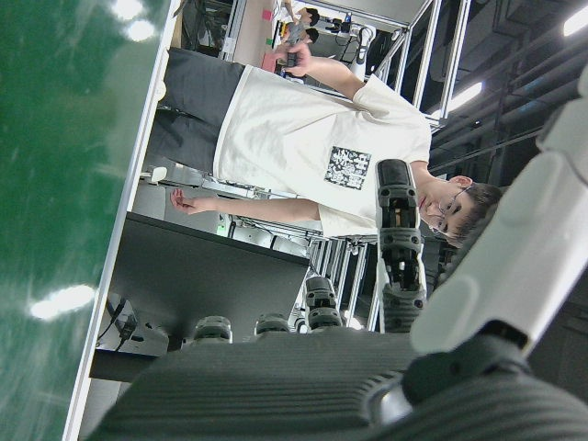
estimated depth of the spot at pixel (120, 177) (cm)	21.1
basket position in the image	Basket not found
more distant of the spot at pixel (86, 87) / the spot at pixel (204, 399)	spot at pixel (86, 87)
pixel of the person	(303, 129)
